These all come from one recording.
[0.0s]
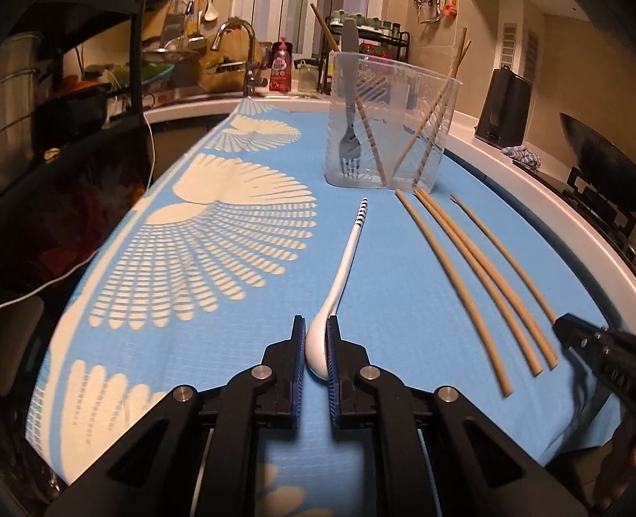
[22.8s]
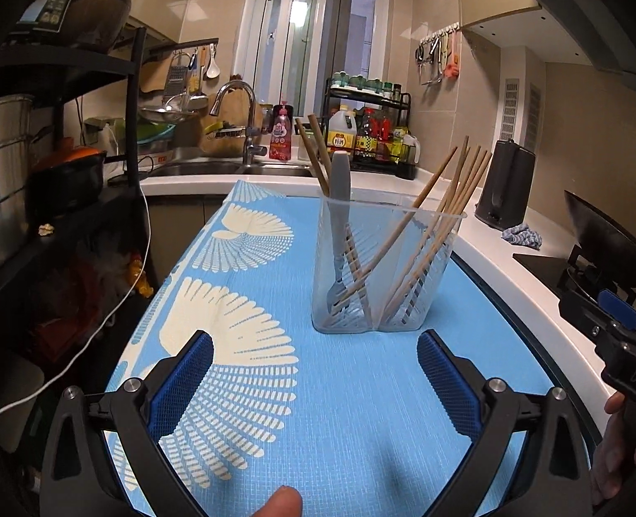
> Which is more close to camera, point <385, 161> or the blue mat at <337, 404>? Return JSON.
{"estimate": "blue mat at <337, 404>"}
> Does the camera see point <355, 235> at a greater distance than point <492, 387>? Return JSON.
{"estimate": true}
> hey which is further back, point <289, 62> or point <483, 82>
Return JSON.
{"estimate": "point <289, 62>"}
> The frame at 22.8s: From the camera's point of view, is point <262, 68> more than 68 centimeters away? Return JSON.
{"estimate": true}
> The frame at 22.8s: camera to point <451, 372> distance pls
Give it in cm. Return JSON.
{"estimate_cm": 7.8}
